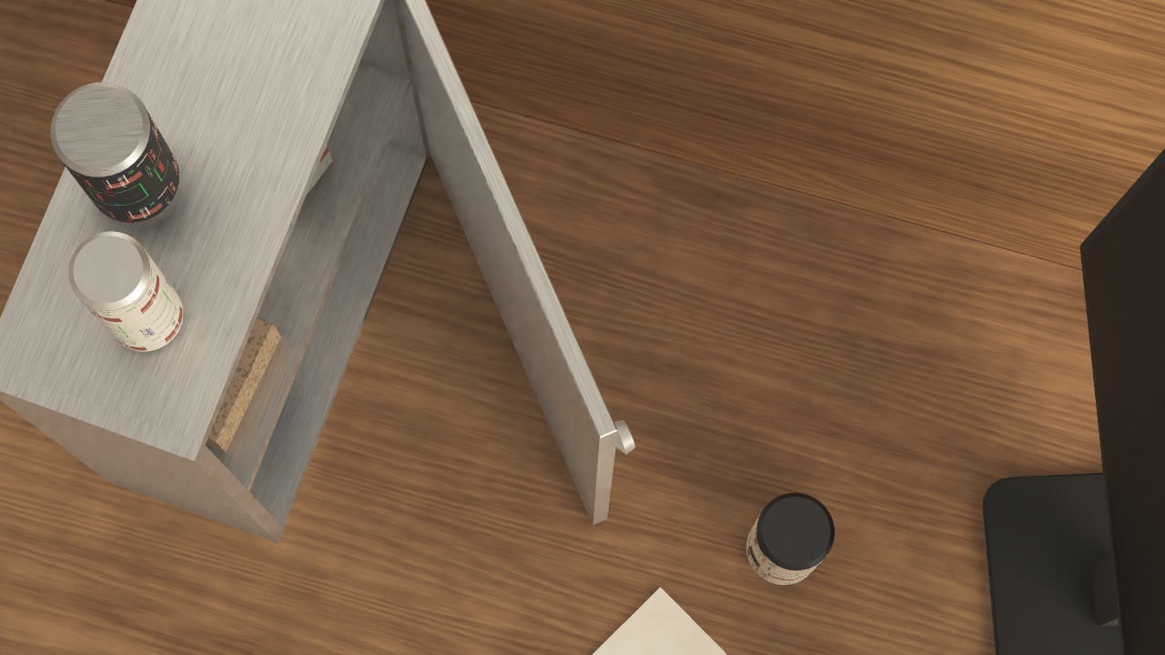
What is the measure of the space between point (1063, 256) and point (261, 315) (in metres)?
1.03

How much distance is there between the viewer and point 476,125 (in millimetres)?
1589

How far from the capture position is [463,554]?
1974 mm

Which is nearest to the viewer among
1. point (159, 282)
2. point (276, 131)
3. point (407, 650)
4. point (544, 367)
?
point (159, 282)

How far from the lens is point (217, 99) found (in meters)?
1.59

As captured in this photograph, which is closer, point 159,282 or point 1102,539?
point 159,282

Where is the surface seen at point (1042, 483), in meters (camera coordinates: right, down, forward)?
(0.414, 0.140, 1.981)

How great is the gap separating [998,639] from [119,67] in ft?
3.00

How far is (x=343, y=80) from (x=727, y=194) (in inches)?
21.71

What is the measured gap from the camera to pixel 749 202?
2048mm

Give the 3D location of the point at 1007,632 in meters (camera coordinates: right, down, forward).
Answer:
(0.376, 0.271, 1.951)

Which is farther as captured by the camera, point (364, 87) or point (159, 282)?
point (364, 87)

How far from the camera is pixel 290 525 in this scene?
1.98m

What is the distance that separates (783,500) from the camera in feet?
6.11

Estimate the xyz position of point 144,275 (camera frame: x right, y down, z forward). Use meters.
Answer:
(-0.284, -0.034, 1.426)

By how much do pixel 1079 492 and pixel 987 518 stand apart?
88mm

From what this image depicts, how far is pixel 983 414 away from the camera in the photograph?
2.00 metres

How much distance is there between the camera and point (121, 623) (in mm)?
1958

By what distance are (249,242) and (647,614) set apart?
583mm

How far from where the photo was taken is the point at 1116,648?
1.95 metres

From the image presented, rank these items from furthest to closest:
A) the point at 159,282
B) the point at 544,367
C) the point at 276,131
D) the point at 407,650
the point at 407,650, the point at 544,367, the point at 276,131, the point at 159,282

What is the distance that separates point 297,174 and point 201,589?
1.752 ft
